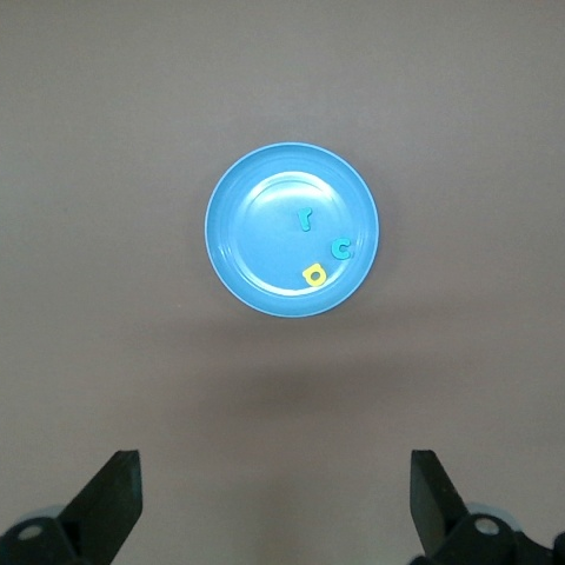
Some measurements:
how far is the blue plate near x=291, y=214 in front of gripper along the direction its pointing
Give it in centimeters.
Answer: 38.2
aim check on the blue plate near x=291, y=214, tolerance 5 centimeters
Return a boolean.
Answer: False
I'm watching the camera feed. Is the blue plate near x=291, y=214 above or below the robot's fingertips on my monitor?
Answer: Above
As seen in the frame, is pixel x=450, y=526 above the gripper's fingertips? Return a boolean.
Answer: False
